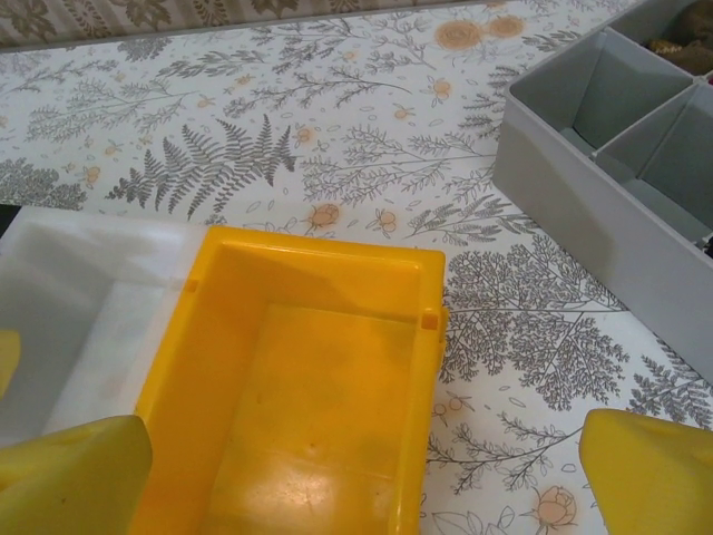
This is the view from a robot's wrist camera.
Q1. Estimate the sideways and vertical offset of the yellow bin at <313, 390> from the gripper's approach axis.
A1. left 2.7 cm / down 10.0 cm

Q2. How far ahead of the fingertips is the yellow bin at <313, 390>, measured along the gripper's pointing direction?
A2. 12.9 cm

